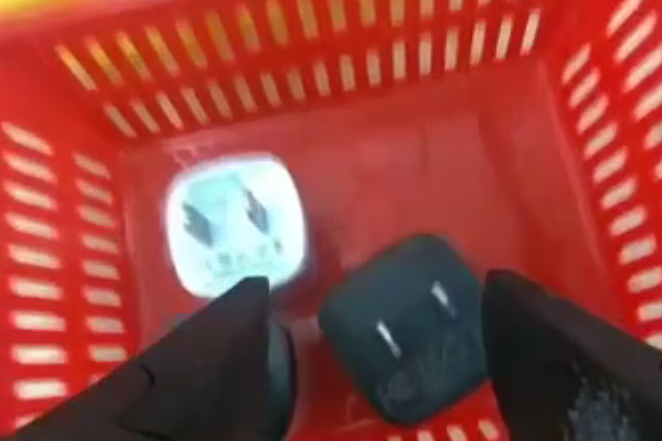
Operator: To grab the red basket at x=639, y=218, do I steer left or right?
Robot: Right
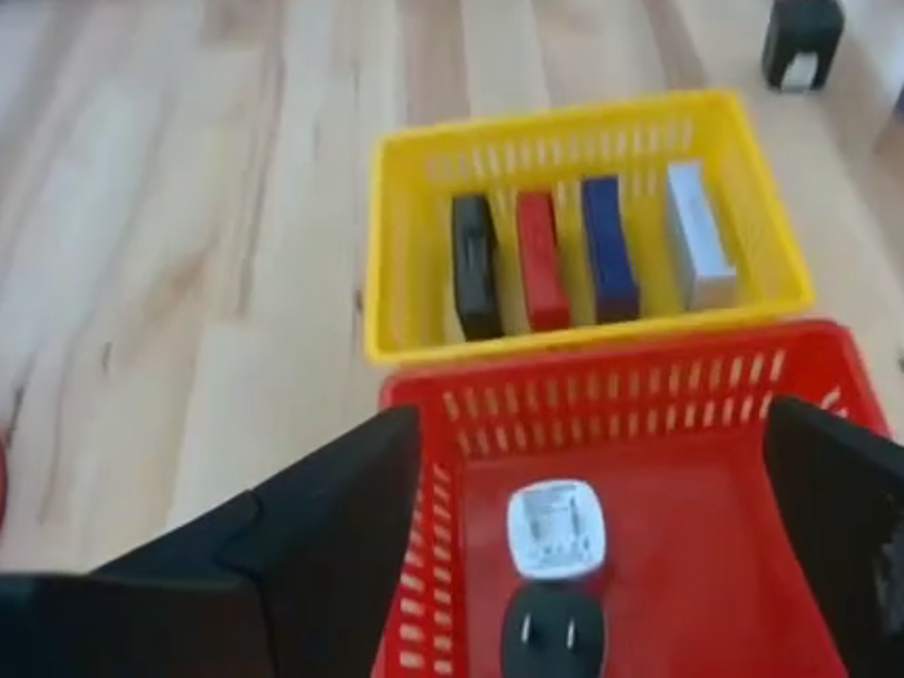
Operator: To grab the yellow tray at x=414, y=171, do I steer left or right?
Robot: Left
